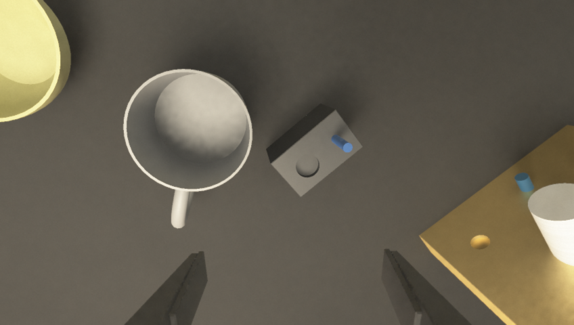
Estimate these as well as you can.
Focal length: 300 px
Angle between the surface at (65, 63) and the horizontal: 82°
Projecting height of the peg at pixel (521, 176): 1.4 centimetres
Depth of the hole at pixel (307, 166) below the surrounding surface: 0.4 centimetres
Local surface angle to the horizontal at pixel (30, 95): 52°
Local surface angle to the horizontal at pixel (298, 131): 90°
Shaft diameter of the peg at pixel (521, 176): 1.0 centimetres
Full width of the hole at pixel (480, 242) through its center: 1.5 centimetres
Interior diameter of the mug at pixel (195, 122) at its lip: 7.3 centimetres
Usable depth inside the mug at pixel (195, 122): 5.5 centimetres
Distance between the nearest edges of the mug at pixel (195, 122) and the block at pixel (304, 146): 2.0 centimetres
